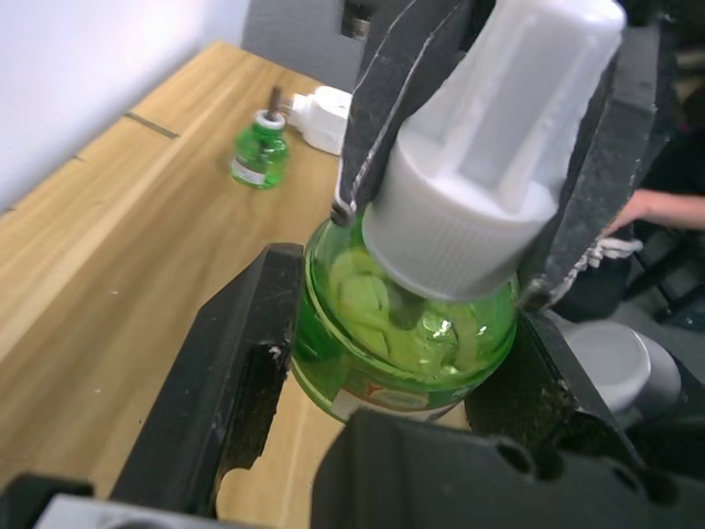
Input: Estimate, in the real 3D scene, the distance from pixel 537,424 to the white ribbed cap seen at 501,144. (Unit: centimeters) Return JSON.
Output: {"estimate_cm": 4.5}
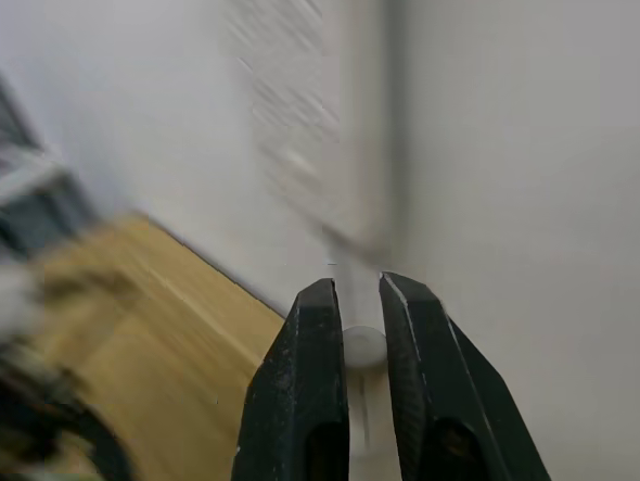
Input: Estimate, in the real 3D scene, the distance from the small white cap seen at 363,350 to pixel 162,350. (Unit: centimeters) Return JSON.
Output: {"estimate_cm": 40.1}
